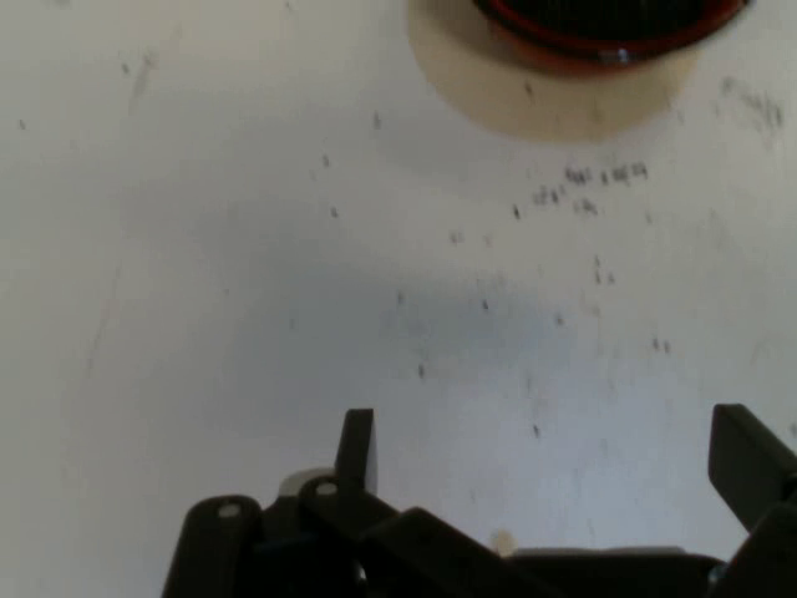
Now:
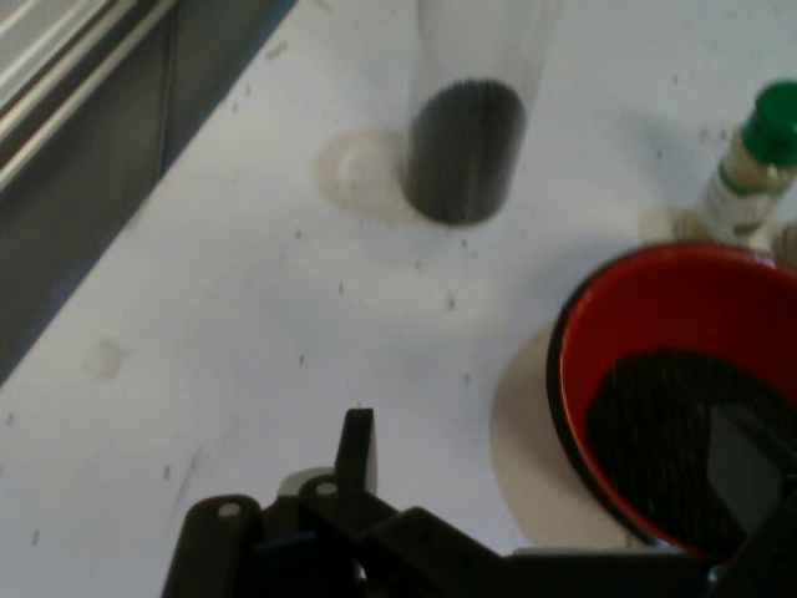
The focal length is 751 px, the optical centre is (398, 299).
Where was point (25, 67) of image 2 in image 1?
out of view
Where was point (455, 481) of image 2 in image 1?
[377, 63]
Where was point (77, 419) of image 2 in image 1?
[44, 41]
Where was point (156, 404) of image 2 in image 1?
[110, 25]
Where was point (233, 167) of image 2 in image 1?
out of view
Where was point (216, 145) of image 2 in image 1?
out of view
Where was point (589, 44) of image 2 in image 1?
out of view
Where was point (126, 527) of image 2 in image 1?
[98, 116]
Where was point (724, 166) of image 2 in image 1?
out of view
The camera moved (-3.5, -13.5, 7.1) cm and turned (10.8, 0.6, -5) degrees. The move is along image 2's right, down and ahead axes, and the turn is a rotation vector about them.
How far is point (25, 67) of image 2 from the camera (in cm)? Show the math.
Same point in image 1: out of view, so can't triangulate
Depth ~ 50.6 cm
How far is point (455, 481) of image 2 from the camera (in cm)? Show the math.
Same point in image 1: (377, 63)
Lens distortion: small
Corrected for the turn = (377, 63) rotated by (-10.8, -0.6, 5) degrees = (384, 210)
Disparity in y = 210 - 481 = -271 px
Pixels from centre = 210 - 299 = -89 px
Depth = (focal length * move down - pixels from centre * move ahead) / disparity = (751 * (-13.5) - (-89) * 7.1) / (-271) = (-10138.5 - (-631.9)) / (-271) = -9506.6 / (-271) = 35.1 cm
